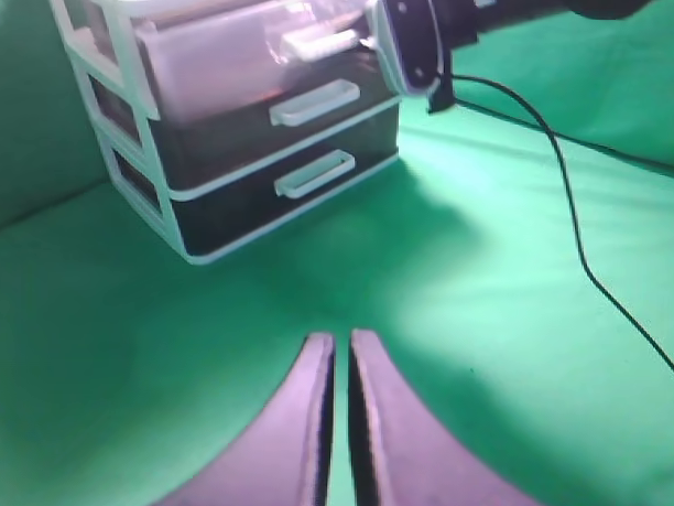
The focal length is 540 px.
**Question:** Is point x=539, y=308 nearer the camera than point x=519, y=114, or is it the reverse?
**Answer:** The nearer one is point x=539, y=308.

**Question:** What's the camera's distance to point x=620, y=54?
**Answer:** Close to 67.7 cm.

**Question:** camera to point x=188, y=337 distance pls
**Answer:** Estimated at 54.9 cm.

